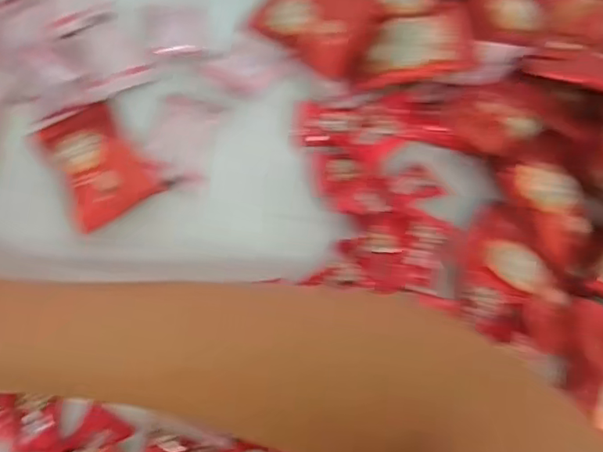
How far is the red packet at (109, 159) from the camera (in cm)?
31.8
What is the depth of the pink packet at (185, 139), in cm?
32.4
